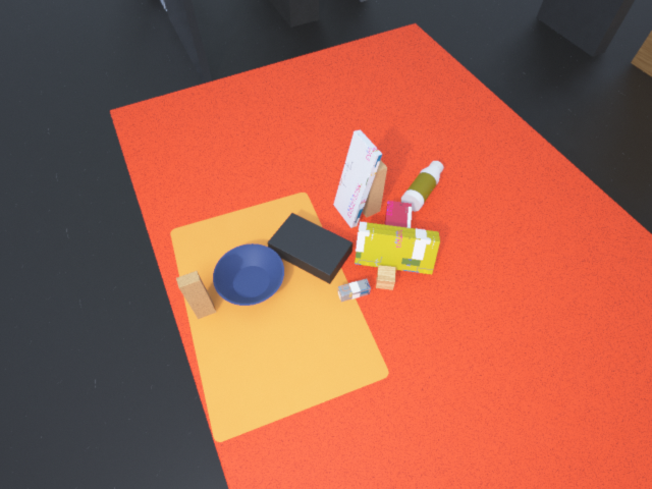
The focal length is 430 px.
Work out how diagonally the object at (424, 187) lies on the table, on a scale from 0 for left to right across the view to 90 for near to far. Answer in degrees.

about 56°

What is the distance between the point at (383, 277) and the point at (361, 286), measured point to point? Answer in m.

about 0.045 metres

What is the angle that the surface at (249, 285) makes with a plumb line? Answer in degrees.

about 90°

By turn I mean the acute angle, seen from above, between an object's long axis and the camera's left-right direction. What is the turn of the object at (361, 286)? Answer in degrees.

about 17°

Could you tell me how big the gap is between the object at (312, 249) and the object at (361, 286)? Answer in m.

about 0.022 metres

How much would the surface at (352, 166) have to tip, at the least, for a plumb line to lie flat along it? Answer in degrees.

about 12°

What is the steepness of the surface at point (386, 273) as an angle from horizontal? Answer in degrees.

about 0°

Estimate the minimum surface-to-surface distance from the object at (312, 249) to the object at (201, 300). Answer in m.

about 0.148 metres

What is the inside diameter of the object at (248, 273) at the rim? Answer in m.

about 0.124 metres

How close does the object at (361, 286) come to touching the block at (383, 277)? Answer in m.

about 0.016 metres

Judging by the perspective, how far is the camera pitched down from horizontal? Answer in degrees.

about 56°

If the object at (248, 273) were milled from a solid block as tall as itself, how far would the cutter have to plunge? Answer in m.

about 0.031 metres

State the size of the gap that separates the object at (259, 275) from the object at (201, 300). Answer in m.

about 0.014 metres

